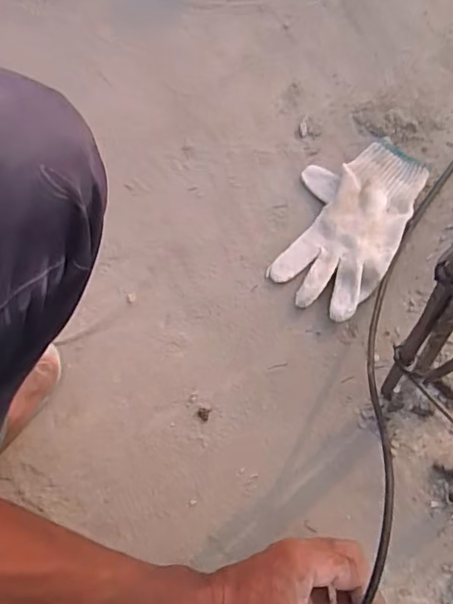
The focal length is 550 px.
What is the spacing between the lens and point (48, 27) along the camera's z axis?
2.738ft

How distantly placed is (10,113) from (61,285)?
9.2cm

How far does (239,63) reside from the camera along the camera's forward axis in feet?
2.417

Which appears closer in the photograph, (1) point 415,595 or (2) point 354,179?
(1) point 415,595

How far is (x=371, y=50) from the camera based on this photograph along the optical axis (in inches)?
27.53

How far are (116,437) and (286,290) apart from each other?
241mm

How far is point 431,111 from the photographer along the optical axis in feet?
2.127

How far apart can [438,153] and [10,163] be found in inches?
20.24

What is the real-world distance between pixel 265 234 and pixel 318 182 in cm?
8.6

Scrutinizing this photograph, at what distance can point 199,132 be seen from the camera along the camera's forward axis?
70.5 centimetres

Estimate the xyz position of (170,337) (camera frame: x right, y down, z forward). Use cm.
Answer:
(-6.1, 4.2, 62.6)

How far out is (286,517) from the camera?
53.1 centimetres

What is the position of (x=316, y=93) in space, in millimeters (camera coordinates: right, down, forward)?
(114, -260, 688)

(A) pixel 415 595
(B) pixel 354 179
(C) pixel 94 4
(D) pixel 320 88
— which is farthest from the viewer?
(C) pixel 94 4

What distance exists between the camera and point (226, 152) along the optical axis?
684 mm

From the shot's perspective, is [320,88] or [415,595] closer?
[415,595]

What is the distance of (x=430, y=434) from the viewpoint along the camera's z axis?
20.69 inches

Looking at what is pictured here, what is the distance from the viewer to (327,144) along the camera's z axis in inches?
26.03

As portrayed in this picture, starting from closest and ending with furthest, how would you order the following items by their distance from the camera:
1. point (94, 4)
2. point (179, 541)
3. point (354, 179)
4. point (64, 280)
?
1. point (64, 280)
2. point (179, 541)
3. point (354, 179)
4. point (94, 4)

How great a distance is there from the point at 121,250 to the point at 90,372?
0.481 ft

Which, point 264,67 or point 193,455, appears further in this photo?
point 264,67

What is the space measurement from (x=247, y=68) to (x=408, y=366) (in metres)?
0.491

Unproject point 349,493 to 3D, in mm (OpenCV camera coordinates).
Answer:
(123, 190, 525)
